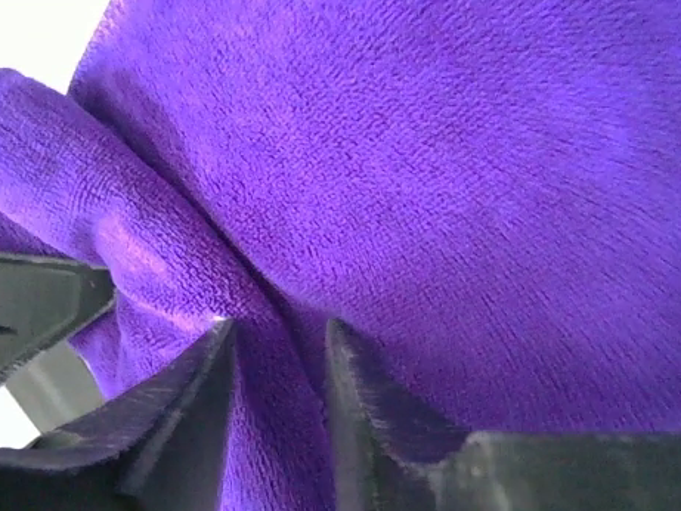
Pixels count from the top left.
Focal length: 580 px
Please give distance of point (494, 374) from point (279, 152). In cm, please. Around 7 cm.
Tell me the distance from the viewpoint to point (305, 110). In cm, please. Around 13 cm.
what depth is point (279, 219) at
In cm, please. Around 14 cm.
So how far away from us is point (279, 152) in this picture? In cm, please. Around 13 cm.
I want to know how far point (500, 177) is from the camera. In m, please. Around 0.11 m.
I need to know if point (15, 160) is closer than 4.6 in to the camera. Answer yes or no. No.
